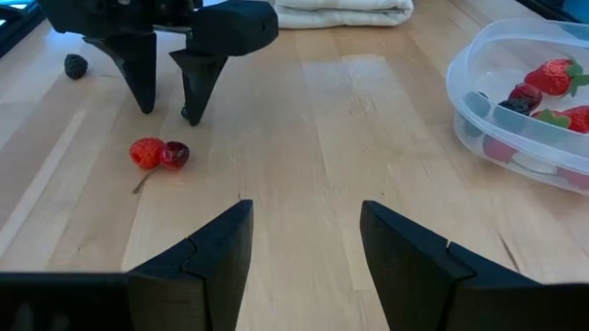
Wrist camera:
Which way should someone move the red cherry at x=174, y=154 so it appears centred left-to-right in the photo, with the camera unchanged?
right
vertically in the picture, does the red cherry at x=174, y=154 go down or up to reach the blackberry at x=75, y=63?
up
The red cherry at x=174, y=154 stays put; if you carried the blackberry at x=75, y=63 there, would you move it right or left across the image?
right
